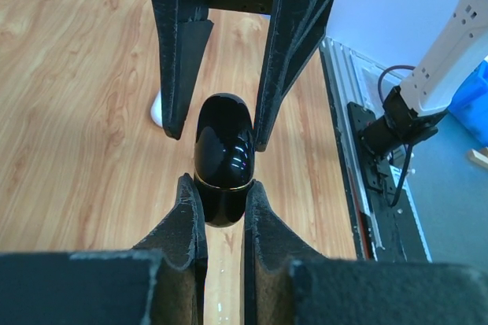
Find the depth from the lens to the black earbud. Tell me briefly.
That's 131 millimeters.
